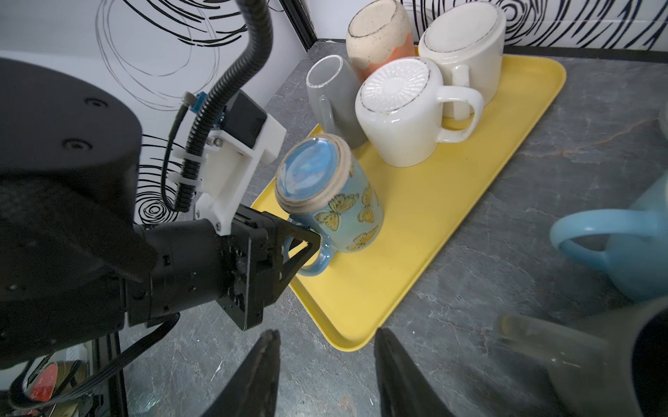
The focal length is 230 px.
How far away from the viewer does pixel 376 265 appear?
0.873 ft

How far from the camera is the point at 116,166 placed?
7.8cm

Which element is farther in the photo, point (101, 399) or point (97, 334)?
point (101, 399)

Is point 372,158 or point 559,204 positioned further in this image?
point 372,158

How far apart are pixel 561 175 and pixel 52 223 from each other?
347 mm

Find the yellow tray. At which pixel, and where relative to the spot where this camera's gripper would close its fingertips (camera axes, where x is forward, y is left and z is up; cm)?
[434, 230], offset (15.8, -11.8, 2.6)

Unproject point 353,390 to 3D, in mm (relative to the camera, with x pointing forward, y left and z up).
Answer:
(230, -27, -169)

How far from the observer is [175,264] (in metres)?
0.14

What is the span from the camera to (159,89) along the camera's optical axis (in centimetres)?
46.4

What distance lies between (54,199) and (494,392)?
11.09 inches

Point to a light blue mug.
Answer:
(622,238)

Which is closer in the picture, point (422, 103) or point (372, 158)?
point (422, 103)

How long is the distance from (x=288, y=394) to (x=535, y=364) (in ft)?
0.76

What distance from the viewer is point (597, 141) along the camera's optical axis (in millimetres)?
221

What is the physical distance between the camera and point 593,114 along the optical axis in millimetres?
232

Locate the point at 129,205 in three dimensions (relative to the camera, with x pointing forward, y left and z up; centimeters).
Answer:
(9.6, 8.1, 0.1)

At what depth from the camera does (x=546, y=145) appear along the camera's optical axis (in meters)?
0.24

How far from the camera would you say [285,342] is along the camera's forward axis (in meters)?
0.28

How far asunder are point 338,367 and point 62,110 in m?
0.27
